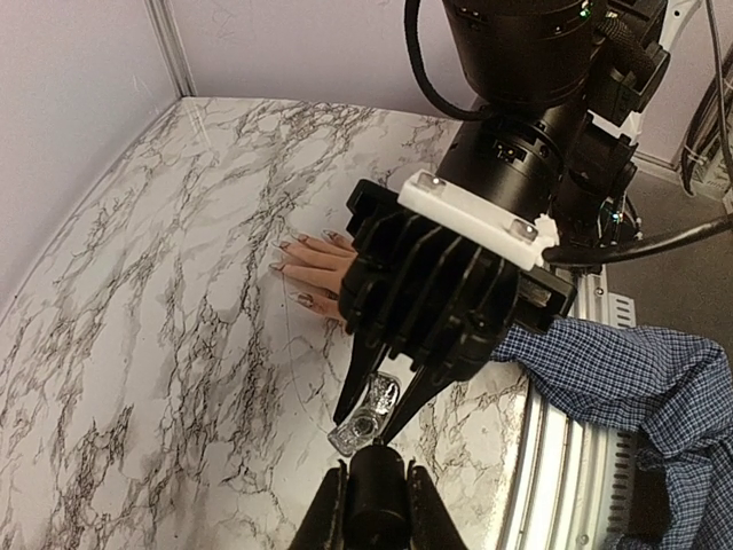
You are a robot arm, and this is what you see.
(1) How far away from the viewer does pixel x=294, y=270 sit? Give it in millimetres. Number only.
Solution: 413
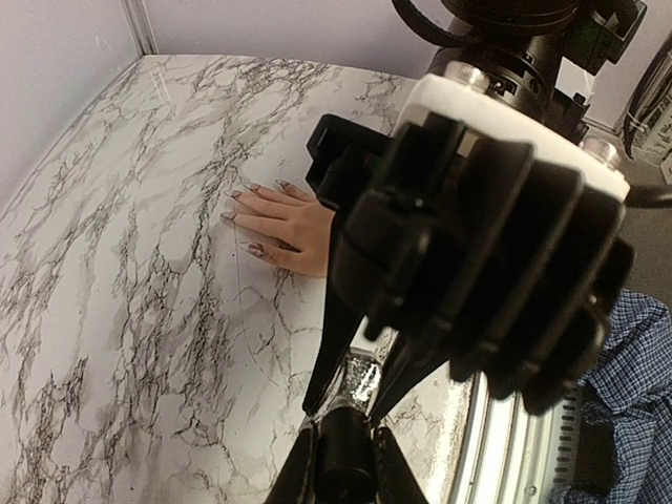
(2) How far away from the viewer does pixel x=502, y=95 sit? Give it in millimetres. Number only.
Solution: 110
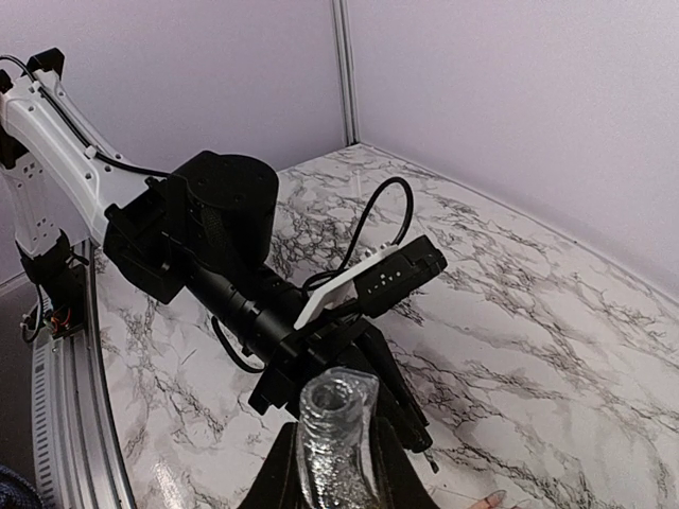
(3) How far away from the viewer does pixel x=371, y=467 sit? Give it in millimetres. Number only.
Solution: 68
